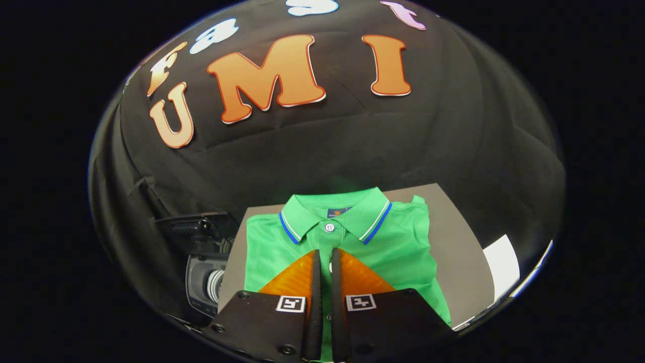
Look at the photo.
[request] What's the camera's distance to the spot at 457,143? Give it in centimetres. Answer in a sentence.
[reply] The distance between the lens and the spot at 457,143 is 59.4 cm.
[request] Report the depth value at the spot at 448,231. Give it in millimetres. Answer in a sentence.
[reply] From the viewpoint of this photo, the spot at 448,231 is 190 mm away.
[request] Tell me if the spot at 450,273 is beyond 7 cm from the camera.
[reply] yep
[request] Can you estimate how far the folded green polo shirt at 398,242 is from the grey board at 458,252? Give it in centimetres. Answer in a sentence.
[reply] The distance of the grey board at 458,252 from the folded green polo shirt at 398,242 is about 11.2 cm.
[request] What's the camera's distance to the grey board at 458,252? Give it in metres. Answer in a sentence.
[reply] Relative to the camera, the grey board at 458,252 sits at a depth of 0.155 m.
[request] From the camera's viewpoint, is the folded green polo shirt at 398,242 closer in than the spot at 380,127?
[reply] yep
